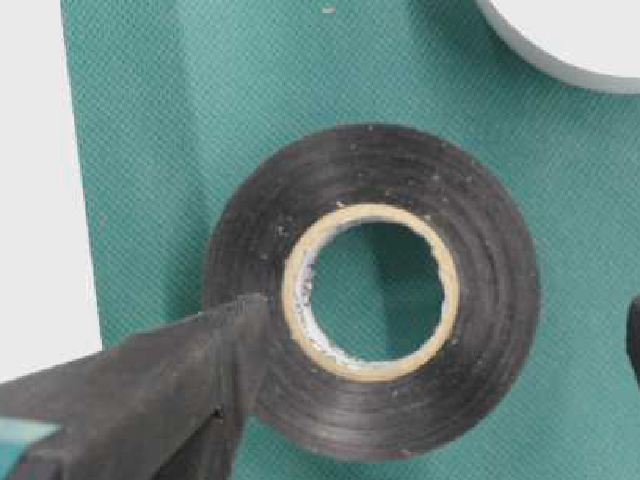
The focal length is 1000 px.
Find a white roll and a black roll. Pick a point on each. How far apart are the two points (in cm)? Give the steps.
White roll: pixel (598, 22), depth ≈ 20.5 cm
Black roll: pixel (344, 407), depth ≈ 20.6 cm
Gap in the image plane ≈ 9.5 cm
Depth gap = 20.6 - 20.5 = 0.1 cm
Straight-line distance = √(gap in the image plane² + depth gap²) = √(9.5² + 0.1²) = 9.5 cm
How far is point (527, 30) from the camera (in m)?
0.205
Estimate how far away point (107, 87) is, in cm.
22.6
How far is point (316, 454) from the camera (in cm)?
22.4
